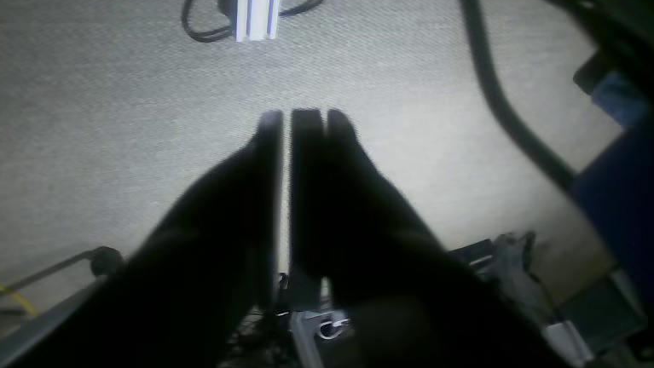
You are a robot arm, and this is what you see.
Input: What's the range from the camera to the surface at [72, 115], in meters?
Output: 0.690 m
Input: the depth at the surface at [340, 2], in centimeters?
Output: 67.7 cm
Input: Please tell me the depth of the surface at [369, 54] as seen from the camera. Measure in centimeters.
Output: 76.8 cm
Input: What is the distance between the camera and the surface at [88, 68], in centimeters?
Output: 63.8 cm
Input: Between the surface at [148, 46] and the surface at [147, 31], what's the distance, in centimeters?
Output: 2.4 cm
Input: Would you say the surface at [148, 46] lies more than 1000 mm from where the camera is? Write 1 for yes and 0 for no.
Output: 0
